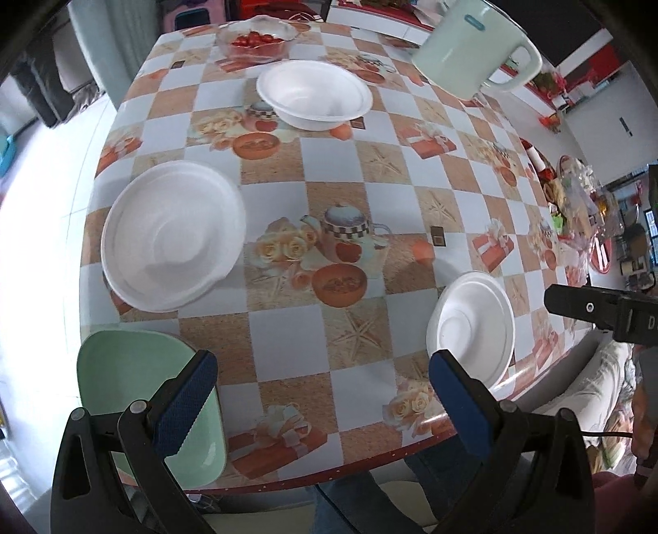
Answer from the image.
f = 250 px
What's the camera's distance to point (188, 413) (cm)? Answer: 7.4 cm from the camera.
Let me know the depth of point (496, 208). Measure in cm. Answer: Around 30.1 cm.
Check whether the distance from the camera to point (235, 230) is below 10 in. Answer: Yes
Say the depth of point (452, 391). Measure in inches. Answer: The camera is 3.2 in from point (452, 391).
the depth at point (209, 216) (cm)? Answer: Roughly 20.6 cm.
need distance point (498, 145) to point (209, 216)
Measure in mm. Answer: About 501 mm.
